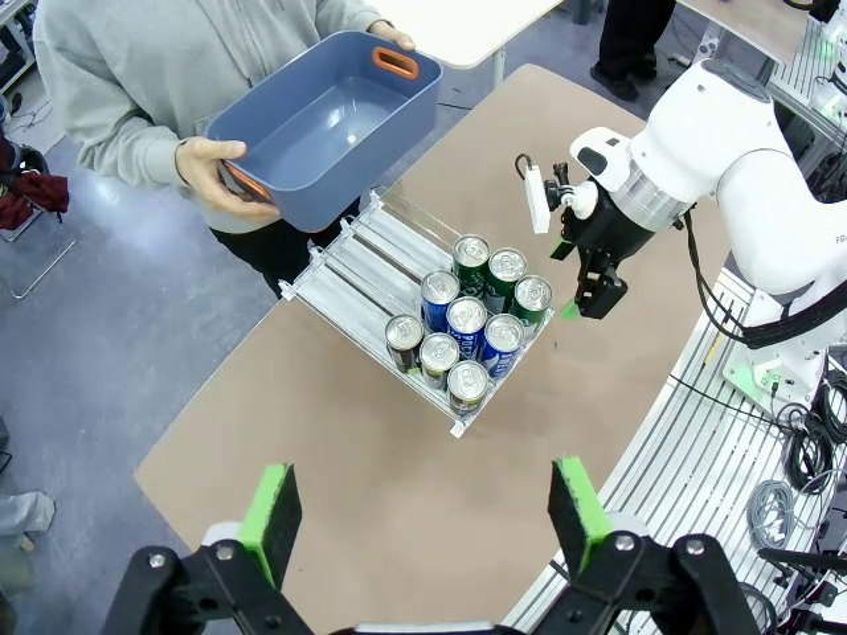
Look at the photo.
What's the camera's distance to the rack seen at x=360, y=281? approx. 0.785 m
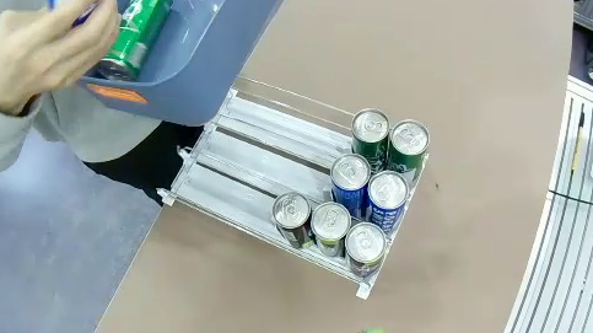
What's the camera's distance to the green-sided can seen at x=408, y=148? approx. 0.544 m
